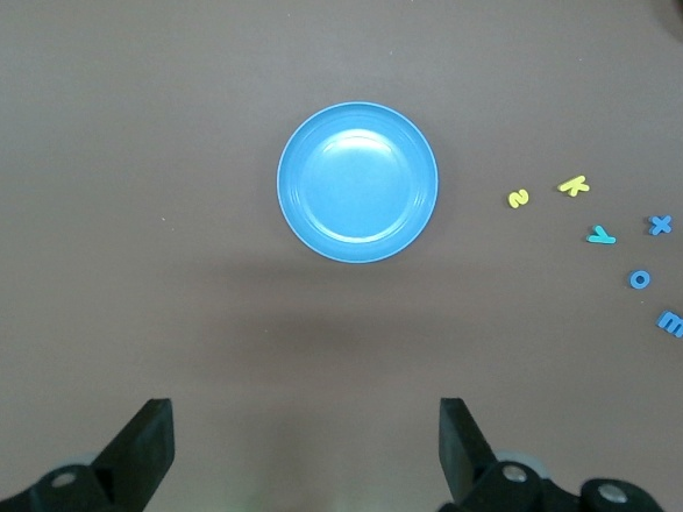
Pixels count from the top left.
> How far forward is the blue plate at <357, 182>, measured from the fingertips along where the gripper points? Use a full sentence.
The along-axis distance from the fingertips to the blue plate at <357, 182> works out to 415 millimetres.
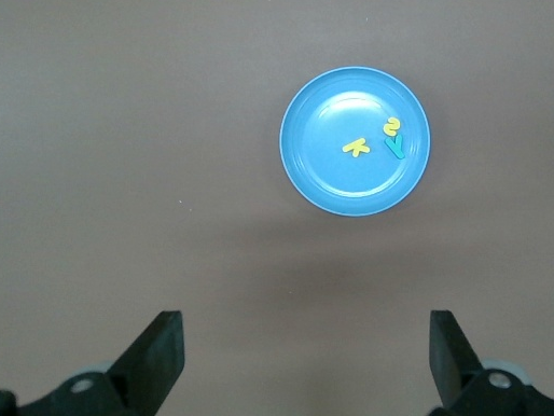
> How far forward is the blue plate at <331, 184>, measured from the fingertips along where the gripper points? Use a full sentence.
The along-axis distance from the fingertips to the blue plate at <331, 184> works out to 407 millimetres.
